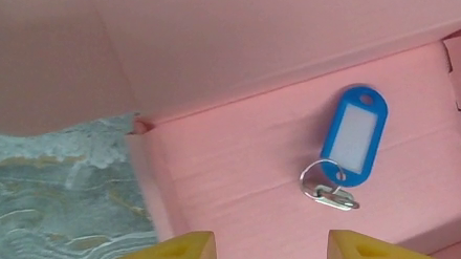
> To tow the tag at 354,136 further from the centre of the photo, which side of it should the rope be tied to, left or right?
right
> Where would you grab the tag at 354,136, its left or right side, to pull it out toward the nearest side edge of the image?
right
